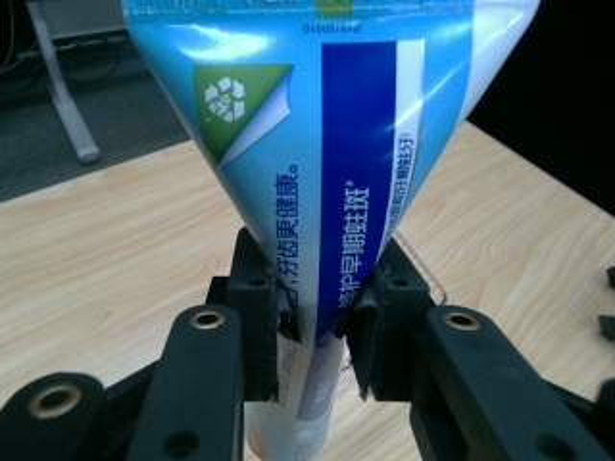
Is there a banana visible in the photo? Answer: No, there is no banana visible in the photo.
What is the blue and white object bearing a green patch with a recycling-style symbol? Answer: It is a toothpaste tube.
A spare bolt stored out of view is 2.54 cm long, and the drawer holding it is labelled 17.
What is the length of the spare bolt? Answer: 2.54 cm
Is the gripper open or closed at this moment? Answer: Closed on an object
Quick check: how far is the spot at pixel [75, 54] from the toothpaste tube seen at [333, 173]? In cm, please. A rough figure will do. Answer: 208 centimetres
